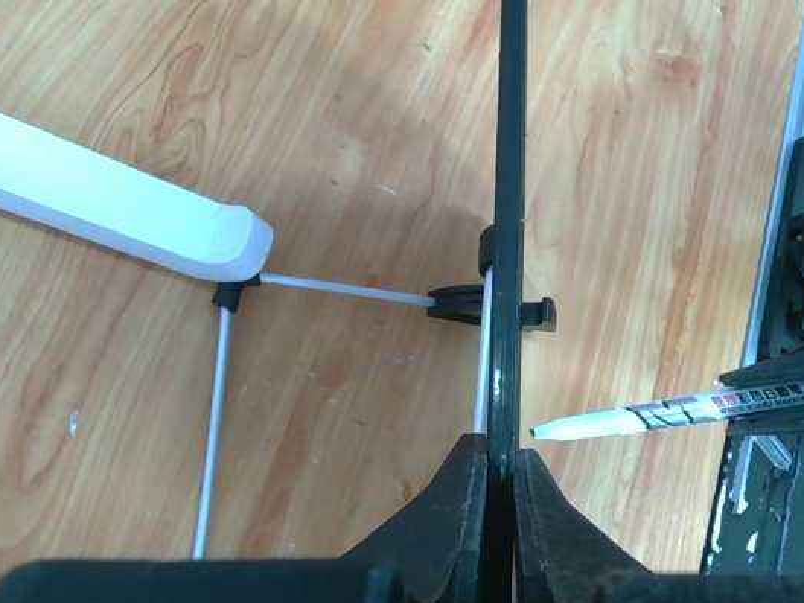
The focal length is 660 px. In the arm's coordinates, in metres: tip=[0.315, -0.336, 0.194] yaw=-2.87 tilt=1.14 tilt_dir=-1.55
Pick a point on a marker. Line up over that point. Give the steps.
Marker: at (734, 402)
Where the gripper would land: (319, 477)
Offset right in the image ≈ 0.101 m
Offset up in the image ≈ 0.024 m
Image right, in the arm's axes = (cos(yaw), sin(yaw)) = (cos(-2.87), sin(-2.87)) = (-0.963, -0.268)
Image up, in the arm's axes = (-sin(yaw), cos(yaw)) = (0.268, -0.963)
Move = offset right · image right + offset up · image up = 0.101 · (-0.963, -0.268) + 0.024 · (0.268, -0.963) = (-0.091, -0.050) m
Goal = tip + move = (0.315, -0.336) + (-0.091, -0.050) = (0.224, -0.386) m
Distance to move = √((-0.091)² + (-0.050)²) = 0.104 m
Lined up already (within 0.02 m)? 0.104 ≥ 0.02, so no
